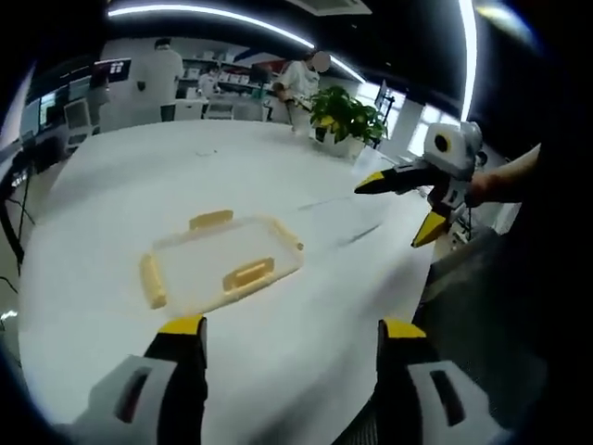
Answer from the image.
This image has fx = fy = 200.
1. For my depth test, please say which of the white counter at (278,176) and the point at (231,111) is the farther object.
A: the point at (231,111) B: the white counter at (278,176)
A
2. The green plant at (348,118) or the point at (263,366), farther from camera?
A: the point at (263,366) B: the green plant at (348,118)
B
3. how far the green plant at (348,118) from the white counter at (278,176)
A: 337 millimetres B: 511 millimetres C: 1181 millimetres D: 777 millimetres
B
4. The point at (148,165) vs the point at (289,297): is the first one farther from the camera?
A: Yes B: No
A
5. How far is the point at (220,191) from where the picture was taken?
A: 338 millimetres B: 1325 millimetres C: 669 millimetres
A
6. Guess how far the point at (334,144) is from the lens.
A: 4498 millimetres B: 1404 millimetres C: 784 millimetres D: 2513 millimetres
C
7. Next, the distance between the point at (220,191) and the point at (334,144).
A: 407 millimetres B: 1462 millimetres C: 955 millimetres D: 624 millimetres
D
